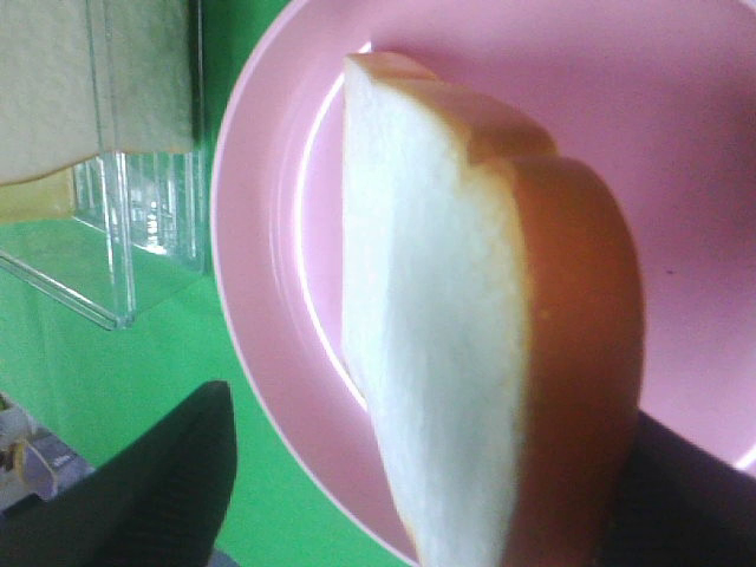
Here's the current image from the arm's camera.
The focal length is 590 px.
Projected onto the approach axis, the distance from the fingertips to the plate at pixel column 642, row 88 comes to 0.050 meters.
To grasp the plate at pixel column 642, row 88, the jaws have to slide right.
